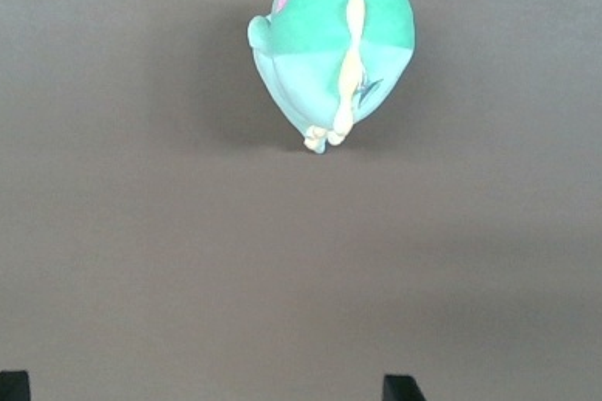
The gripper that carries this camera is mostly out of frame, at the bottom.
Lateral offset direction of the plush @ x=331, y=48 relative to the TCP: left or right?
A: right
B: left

A

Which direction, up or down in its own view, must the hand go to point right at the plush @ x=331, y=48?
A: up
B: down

A

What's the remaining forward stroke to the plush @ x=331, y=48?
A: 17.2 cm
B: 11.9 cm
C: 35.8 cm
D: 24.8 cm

D

